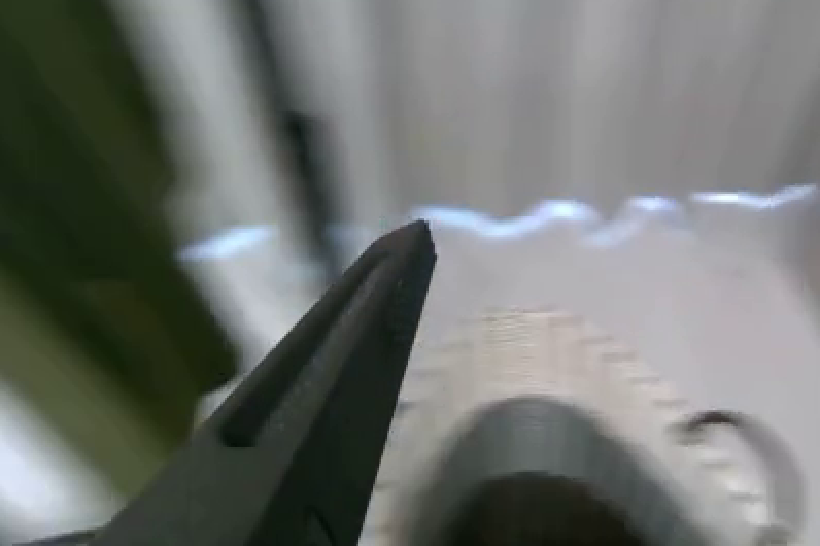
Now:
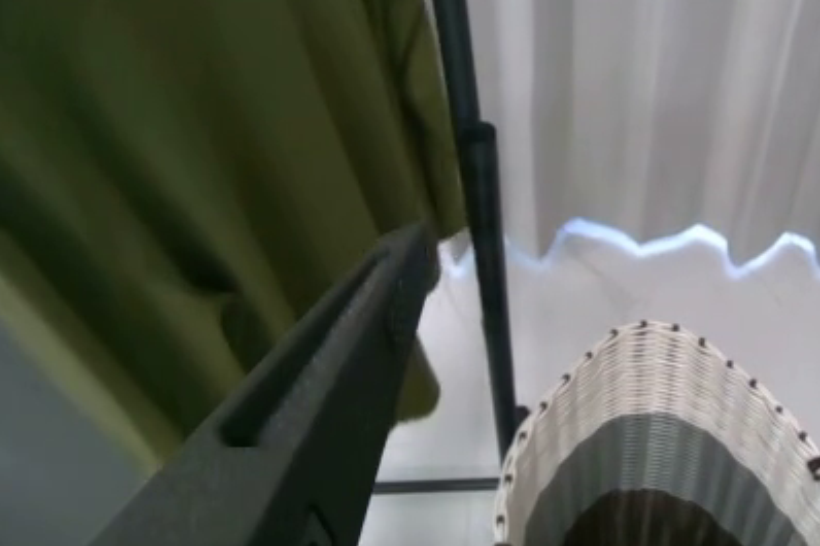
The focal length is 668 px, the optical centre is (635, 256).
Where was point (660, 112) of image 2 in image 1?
[505, 88]
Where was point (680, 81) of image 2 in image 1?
[524, 55]
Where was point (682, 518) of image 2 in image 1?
[559, 494]
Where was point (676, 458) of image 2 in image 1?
[553, 438]
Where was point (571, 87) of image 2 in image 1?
[408, 66]
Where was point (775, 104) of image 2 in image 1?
[621, 75]
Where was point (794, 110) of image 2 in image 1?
[640, 80]
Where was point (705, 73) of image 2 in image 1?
[548, 46]
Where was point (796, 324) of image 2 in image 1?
[659, 289]
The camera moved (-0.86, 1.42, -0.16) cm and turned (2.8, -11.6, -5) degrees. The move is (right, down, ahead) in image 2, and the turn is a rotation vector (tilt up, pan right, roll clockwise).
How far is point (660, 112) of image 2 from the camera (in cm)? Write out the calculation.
Match in image 1: (505, 88)
Lens distortion: small
Without the rotation = (505, 88) rotated by (-2.8, 11.6, 5) degrees = (656, 120)
Disparity in y = 120 - 112 = 8 px, too small to triangulate
Depth: about 117.8 cm
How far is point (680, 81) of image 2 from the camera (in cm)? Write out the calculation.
Match in image 1: (524, 55)
Lens distortion: small
Without the rotation = (524, 55) rotated by (-2.8, 11.6, 5) degrees = (677, 89)
Disparity in y = 89 - 81 = 8 px, too small to triangulate
Depth: about 113.4 cm
